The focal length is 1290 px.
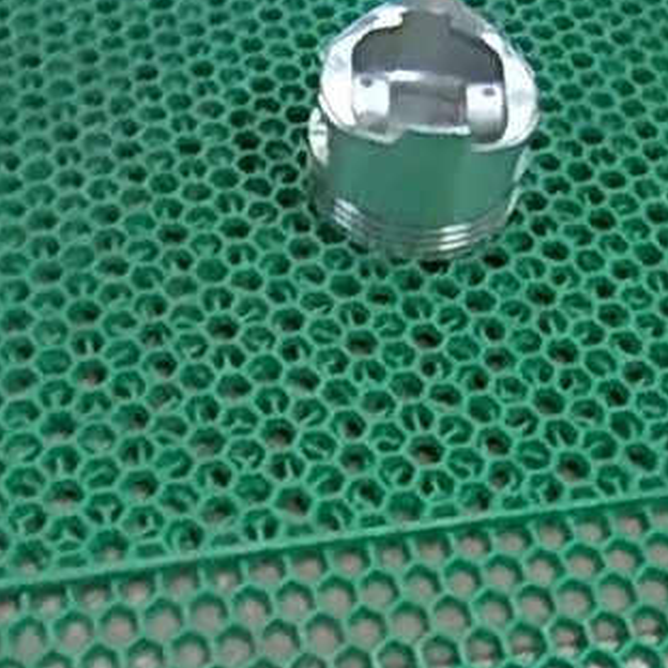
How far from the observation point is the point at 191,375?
389 millimetres

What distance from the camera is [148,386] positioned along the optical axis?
385 mm

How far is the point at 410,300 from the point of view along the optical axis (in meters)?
0.414

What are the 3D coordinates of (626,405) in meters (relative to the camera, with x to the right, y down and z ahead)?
(0.089, 0.022, 0.396)

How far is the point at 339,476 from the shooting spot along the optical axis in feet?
1.218

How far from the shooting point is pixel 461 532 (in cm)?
36.6

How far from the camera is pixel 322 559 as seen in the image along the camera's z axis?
0.357 metres

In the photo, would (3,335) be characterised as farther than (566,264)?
No

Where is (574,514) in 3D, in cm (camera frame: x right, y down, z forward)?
(6.9, 5.2, 37.3)

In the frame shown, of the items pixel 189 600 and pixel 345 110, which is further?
pixel 345 110

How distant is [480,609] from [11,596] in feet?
0.412

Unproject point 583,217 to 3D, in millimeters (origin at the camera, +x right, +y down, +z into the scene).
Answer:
(86, -40, 446)

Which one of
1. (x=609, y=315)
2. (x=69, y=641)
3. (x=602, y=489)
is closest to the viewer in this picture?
(x=69, y=641)

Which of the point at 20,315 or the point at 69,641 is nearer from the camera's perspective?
the point at 69,641

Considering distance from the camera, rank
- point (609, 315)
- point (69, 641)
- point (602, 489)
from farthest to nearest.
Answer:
1. point (609, 315)
2. point (602, 489)
3. point (69, 641)

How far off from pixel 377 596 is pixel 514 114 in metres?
0.159

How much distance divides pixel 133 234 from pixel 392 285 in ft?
0.284

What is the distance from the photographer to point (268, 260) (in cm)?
42.0

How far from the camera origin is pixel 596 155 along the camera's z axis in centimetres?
46.3

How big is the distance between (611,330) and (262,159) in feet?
0.434

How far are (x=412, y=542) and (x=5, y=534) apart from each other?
0.112 m

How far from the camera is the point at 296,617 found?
0.346 meters

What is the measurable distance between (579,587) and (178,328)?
0.463 ft
